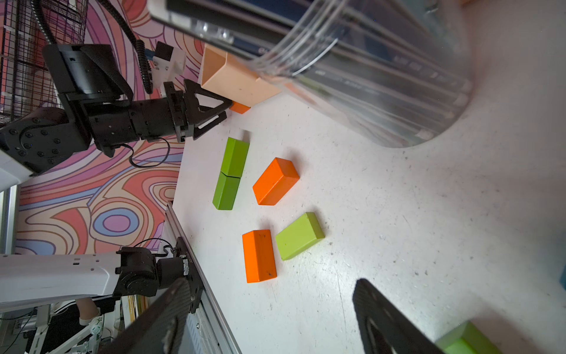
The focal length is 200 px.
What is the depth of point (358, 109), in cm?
11.3
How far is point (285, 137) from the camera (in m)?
0.286
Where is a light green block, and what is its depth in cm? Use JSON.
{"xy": [303, 232], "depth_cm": 22.1}
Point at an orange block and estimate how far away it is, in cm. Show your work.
Pixel: (280, 177)
Edge pixels: (257, 200), (292, 163)
Span in the image = sqrt((292 - 257)**2 + (200 - 163)**2) = 51 px
Physical span ~ 6.6 cm
Depth = focal length * physical span / span in the image = 200 * 6.6 / 51 = 25.9 cm
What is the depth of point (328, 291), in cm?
20.7
